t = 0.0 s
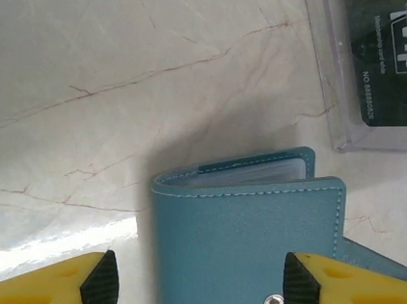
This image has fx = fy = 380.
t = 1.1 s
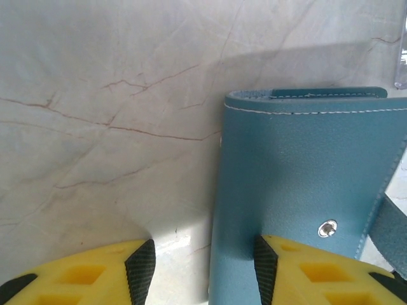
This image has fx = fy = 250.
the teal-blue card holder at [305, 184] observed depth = 9 cm
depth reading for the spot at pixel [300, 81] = 10 cm
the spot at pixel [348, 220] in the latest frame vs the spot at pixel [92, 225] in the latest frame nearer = the spot at pixel [92, 225] in the latest frame
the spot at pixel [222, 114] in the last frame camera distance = 8 cm
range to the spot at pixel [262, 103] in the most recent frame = 7 cm
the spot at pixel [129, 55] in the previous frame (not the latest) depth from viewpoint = 13 cm
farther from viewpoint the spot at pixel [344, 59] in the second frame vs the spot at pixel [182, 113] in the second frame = the spot at pixel [344, 59] in the second frame
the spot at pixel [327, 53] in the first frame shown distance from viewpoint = 19 cm
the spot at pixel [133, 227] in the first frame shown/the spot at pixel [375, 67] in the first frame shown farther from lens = the spot at pixel [375, 67] in the first frame shown
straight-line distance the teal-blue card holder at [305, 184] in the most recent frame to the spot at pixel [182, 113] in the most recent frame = 5 cm
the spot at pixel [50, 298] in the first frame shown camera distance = 7 cm
